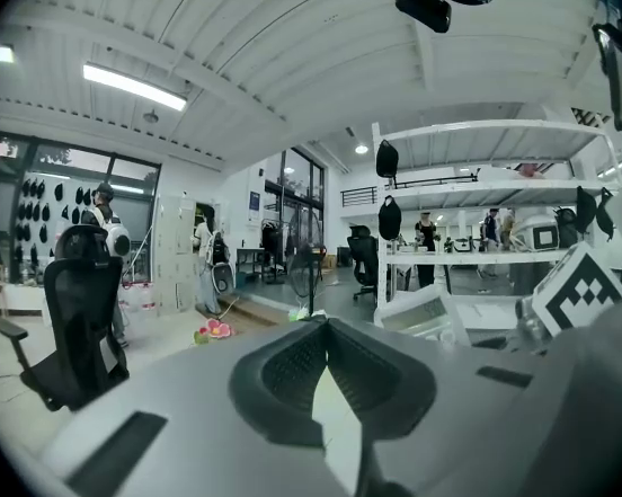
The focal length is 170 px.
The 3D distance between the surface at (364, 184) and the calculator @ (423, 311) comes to 8.00 m.
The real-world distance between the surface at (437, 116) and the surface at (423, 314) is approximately 5.39 m.
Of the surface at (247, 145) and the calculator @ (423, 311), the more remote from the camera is the surface at (247, 145).
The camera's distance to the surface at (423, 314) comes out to 0.16 m.
